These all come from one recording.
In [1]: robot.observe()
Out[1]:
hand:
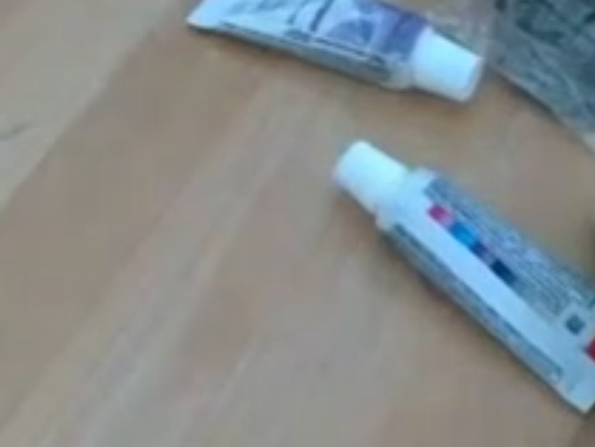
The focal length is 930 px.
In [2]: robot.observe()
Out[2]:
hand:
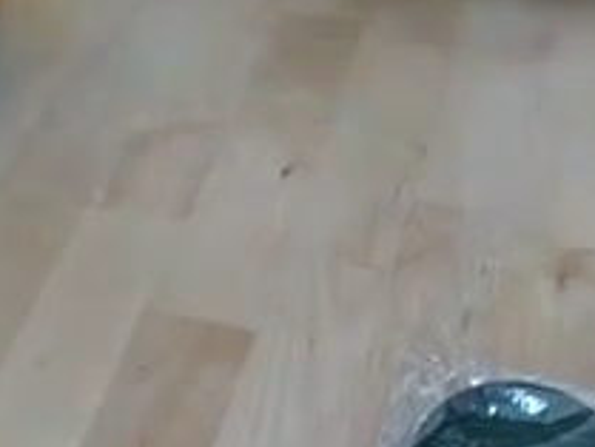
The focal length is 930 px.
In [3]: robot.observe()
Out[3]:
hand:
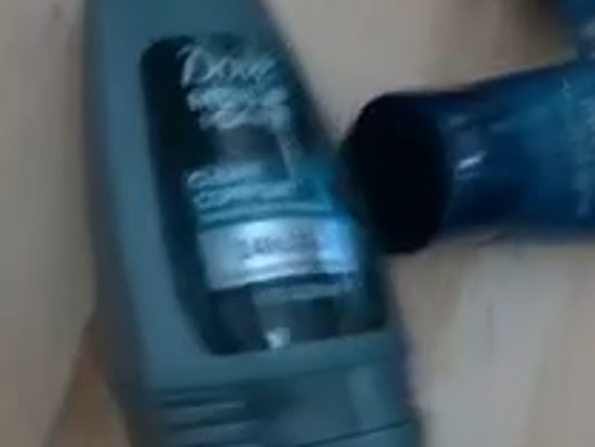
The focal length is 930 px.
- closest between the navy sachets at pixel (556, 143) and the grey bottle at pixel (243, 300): grey bottle
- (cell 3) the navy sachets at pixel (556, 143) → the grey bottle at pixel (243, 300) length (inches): 3
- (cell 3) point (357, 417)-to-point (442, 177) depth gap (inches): 2
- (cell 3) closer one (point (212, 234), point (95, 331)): point (212, 234)
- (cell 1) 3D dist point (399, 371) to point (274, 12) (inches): 5
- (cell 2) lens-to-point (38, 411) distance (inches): 14
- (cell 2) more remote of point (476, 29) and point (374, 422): point (476, 29)
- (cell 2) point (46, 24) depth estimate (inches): 21
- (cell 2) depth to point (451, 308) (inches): 15
